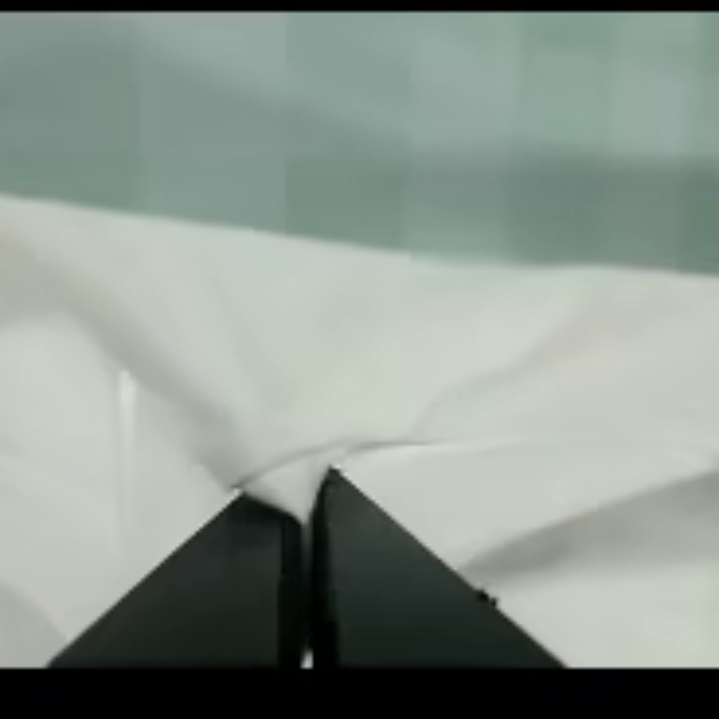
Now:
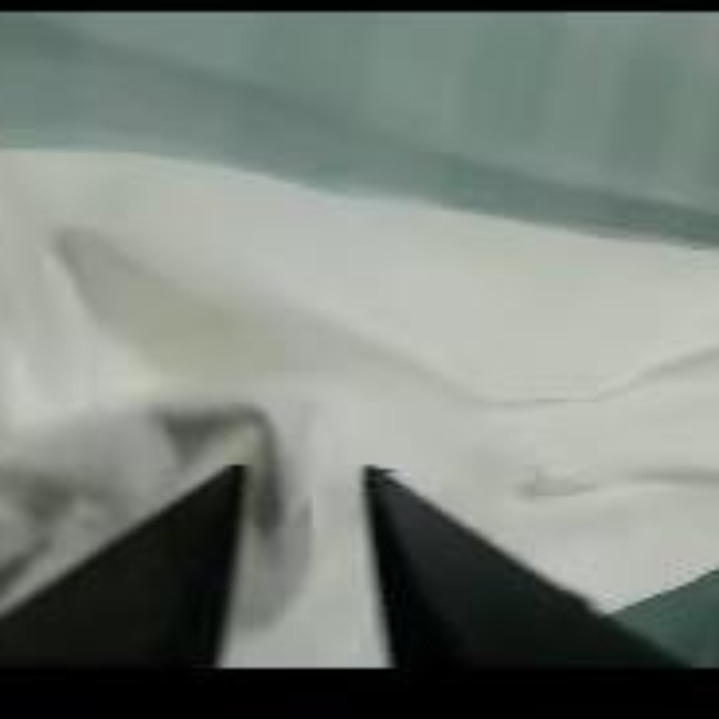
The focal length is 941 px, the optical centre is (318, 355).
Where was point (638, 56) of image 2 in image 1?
[687, 208]
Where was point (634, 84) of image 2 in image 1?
[691, 232]
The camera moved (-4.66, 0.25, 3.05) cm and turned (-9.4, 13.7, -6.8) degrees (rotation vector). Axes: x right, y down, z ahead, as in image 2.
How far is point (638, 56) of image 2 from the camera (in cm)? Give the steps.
Same point in image 1: (687, 208)
Lens distortion: small
Without the rotation = (687, 208) rotated by (9.4, -13.7, 6.8) degrees = (477, 90)
Parallax in x = 477 - 638 = -161 px
Pixels from centre = 477 - 318 = 159 px
Depth = (focal length * move right - pixels from centre * move ahead) / parallax = (941 * (-4.66) - 159 * 3.05) / (-161) = (-4385.06 - 484.95) / (-161) = -4870.01 / (-161) = 30.2 cm
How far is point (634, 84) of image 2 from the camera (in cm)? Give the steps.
Same point in image 1: (691, 232)
Lens distortion: small
Without the rotation = (691, 232) rotated by (9.4, -13.7, 6.8) degrees = (477, 114)
Parallax in x = 477 - 634 = -157 px
Pixels from centre = 477 - 318 = 159 px
Depth = (focal length * move right - pixels from centre * move ahead) / parallax = (941 * (-4.66) - 159 * 3.05) / (-157) = (-4385.06 - 484.95) / (-157) = -4870.01 / (-157) = 31.0 cm
